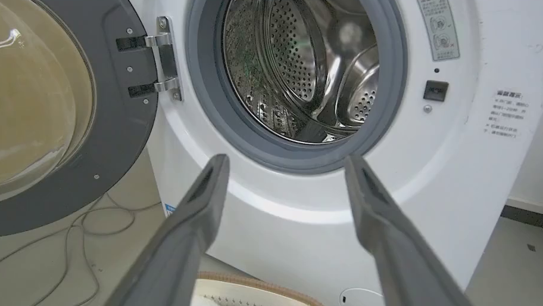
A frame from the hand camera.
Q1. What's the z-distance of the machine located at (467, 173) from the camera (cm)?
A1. 31.9 cm

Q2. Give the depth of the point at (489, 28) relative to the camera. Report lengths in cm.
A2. 25.3 cm

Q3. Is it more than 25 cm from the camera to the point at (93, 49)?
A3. yes

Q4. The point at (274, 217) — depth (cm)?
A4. 51.5 cm

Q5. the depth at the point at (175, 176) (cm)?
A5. 61.6 cm

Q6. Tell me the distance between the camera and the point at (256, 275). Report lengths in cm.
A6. 63.1 cm

